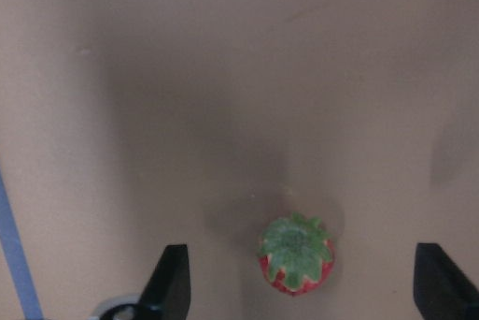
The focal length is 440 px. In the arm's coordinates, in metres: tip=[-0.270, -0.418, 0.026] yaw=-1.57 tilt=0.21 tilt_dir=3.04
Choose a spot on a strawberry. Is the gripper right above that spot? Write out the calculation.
Strawberry: at (296, 253)
Going straight down, the gripper lands at: (300, 243)
Error right in the picture ≈ -0.001 m
Error up in the picture ≈ -0.002 m
Picture right, in the arm's axes = (cos(yaw), sin(yaw)) = (cos(-1.57), sin(-1.57)) = (0.001, -1.000)
Picture up, in the arm's axes = (-sin(yaw), cos(yaw)) = (1.000, 0.001)
Move = error right * picture right + error up * picture up = -0.001 * (0.001, -1.000) + (-0.002) * (1.000, 0.001) = (-0.002, 0.001) m
New position = tip + move = (-0.270, -0.418) + (-0.002, 0.001) = (-0.272, -0.417) m
Distance to move = sqrt((-0.002)^2 + 0.001^2) = 0.002 m
Lined up (within 0.02 m)? 0.002 < 0.02, so yes
